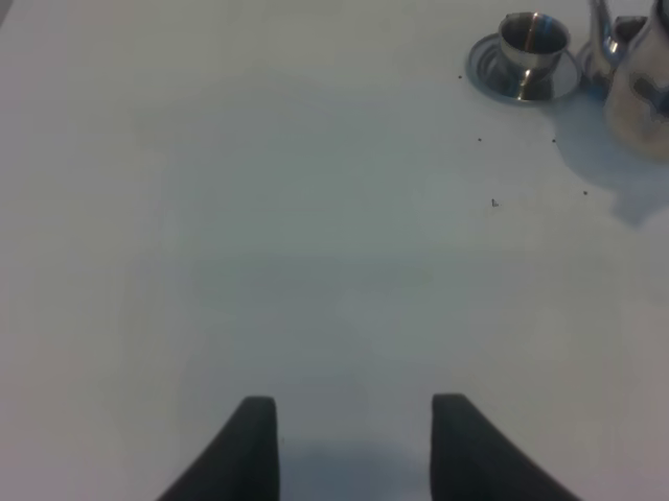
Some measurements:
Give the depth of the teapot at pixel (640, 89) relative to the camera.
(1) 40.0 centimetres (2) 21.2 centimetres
1
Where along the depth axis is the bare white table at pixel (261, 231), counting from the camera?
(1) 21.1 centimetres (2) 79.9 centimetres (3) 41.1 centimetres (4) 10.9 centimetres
3
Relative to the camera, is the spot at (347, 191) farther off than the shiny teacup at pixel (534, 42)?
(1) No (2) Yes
1
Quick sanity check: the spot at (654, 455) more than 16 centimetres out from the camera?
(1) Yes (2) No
1
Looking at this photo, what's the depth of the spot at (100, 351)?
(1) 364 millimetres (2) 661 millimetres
1
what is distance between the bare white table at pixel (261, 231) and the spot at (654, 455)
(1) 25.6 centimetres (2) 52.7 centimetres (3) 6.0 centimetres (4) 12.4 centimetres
1
